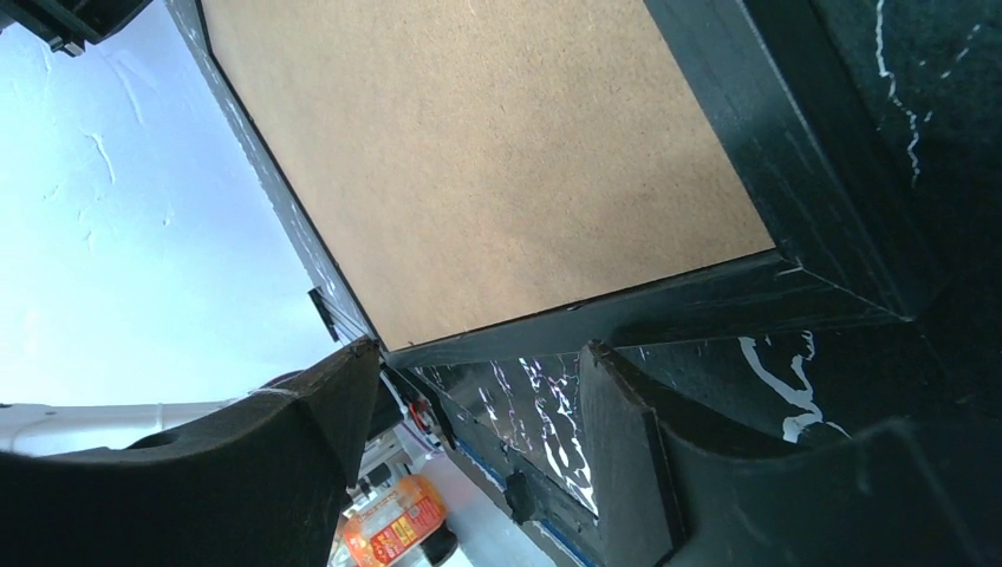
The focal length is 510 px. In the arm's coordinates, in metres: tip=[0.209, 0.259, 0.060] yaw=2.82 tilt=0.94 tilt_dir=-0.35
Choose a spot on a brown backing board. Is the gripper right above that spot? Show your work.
Brown backing board: pixel (485, 129)
Going straight down, the gripper lands at: (572, 289)
Error right in the picture ≈ -0.044 m
Error up in the picture ≈ 0.037 m
Picture right, in the arm's axes = (cos(yaw), sin(yaw)) = (cos(2.82), sin(2.82)) = (-0.949, 0.316)
Picture up, in the arm's axes = (-sin(yaw), cos(yaw)) = (-0.316, -0.949)
Move = error right * picture right + error up * picture up = -0.044 * (-0.949, 0.316) + 0.037 * (-0.316, -0.949) = (0.030, -0.049) m
New position = tip + move = (0.209, 0.259) + (0.030, -0.049) = (0.239, 0.210) m
Distance to move = sqrt(0.030^2 + (-0.049)^2) = 0.057 m
Lined up (within 0.02 m)? 0.057 >= 0.02, so no
